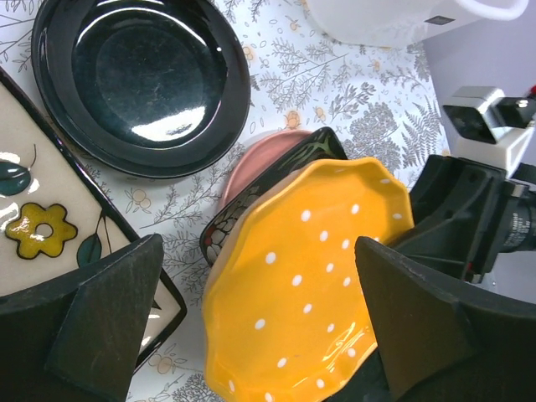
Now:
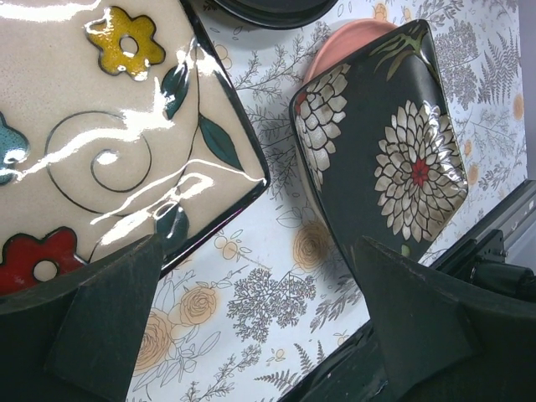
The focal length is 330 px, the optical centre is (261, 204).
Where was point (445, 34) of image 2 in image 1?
[360, 119]
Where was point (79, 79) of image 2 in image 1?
[0, 271]
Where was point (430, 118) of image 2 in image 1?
hidden
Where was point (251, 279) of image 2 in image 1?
[189, 385]
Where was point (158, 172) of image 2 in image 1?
hidden
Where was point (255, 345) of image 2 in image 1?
out of view
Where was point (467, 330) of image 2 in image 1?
on the gripper
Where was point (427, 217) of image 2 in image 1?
hidden
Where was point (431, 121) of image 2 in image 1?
hidden
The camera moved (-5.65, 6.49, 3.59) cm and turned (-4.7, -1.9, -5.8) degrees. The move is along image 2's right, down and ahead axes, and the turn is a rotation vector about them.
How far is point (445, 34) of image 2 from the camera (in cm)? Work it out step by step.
Same point in image 1: (360, 119)
Lens distortion: small
Corrected for the turn = (360, 119) rotated by (4.7, 1.9, 5.8) degrees = (384, 100)
Parallax in y = 100 − 34 = 66 px
Pixels from centre = 100 − 204 = -104 px
Depth = (focal length × move down − pixels from centre × move ahead) / parallax = (330 × 6.49 − (-104) × 3.59) / 66 = (2141.7 − (-373.36)) / 66 = 2515.06 / 66 = 38.1 cm
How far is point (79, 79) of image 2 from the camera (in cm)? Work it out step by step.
Same point in image 1: (0, 271)
Lens distortion: small
Corrected for the turn = (0, 271) rotated by (4.7, 1.9, 5.8) degrees = (16, 217)
Parallax in y = 217 − 79 = 138 px
Pixels from centre = 217 − 204 = 13 px
Depth = (focal length × move down − pixels from centre × move ahead) / parallax = (330 × 6.49 − 13 × 3.59) / 138 = (2141.7 − 46.67) / 138 = 2095.03 / 138 = 15.2 cm
